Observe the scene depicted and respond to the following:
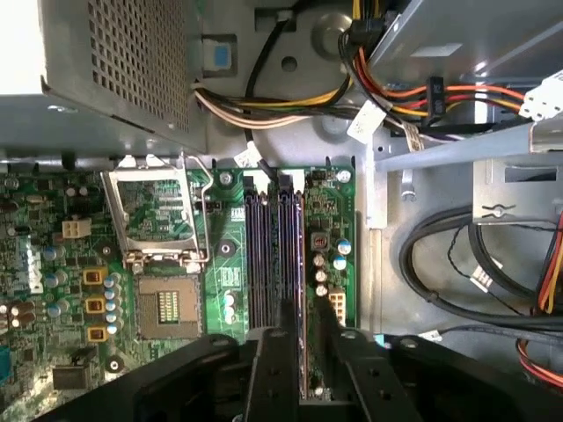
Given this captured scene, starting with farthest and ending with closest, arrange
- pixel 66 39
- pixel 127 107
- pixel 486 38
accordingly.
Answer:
1. pixel 486 38
2. pixel 127 107
3. pixel 66 39

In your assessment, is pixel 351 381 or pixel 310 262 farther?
pixel 310 262

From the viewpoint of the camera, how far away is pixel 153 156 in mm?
182

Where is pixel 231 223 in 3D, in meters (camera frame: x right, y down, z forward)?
(-0.031, 0.005, 0.214)

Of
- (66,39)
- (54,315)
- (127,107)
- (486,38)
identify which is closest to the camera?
(66,39)

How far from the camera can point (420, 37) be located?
0.137 metres

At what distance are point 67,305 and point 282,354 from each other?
0.178 m

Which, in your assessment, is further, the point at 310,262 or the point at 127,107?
the point at 310,262

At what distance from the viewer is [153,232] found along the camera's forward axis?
8.42 inches

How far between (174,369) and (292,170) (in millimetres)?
133

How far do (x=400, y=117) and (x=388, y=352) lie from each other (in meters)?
0.129

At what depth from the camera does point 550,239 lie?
0.232 metres

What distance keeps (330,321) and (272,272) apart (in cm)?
8.0

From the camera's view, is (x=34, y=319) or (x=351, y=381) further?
(x=34, y=319)

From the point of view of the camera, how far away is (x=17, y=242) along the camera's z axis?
215 mm

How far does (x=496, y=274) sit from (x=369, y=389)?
15.8 cm

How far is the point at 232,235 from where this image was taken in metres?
0.215

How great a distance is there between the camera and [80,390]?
223mm

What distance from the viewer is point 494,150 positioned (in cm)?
9.3

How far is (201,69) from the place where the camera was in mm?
211

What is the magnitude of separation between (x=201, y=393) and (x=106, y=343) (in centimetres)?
15.4

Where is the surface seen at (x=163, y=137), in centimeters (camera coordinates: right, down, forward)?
(-4.9, -3.2, 14.1)

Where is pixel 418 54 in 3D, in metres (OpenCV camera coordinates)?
(0.061, -0.072, 0.155)
